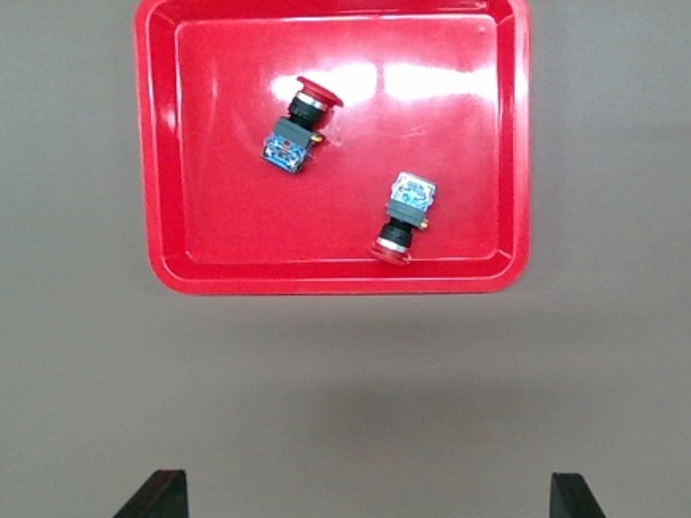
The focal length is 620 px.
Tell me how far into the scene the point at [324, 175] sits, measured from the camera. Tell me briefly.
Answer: 22.1 inches.
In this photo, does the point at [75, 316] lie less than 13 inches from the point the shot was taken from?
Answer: no
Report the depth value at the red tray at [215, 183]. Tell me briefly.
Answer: It's 22.6 inches away.
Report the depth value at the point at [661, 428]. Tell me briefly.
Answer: Estimated at 21.6 inches.
